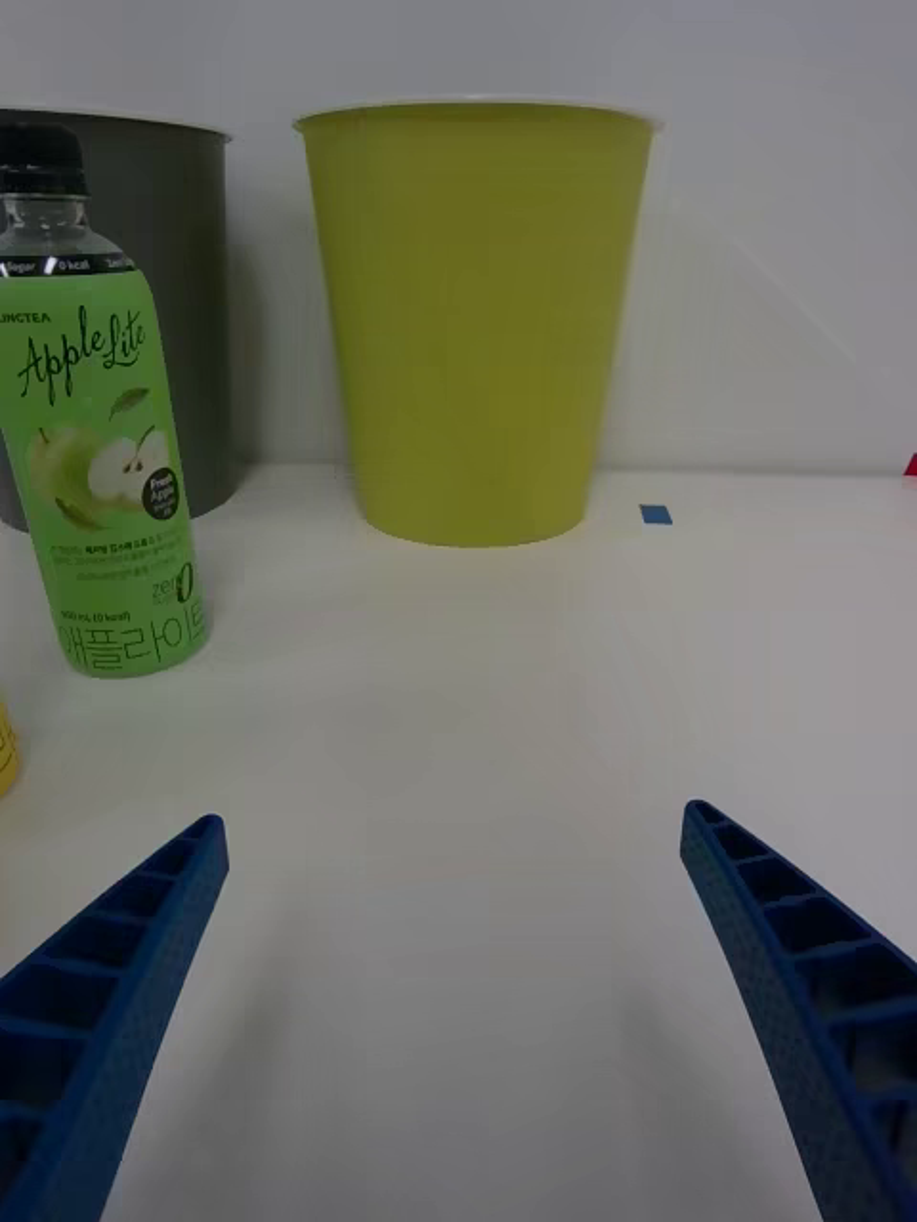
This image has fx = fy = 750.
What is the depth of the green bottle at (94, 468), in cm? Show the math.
Actual size ≈ 19.3 cm
Edge pixels: (45, 166), (128, 676)
Size in pixels = √((128 - 45)² + (676 - 166)²) = 517 px
Depth = focal length · actual size / size in pixels = 750 · 19.3 / 517 = 28.0 cm
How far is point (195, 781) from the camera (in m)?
0.268
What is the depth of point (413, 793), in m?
0.264
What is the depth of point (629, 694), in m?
0.321
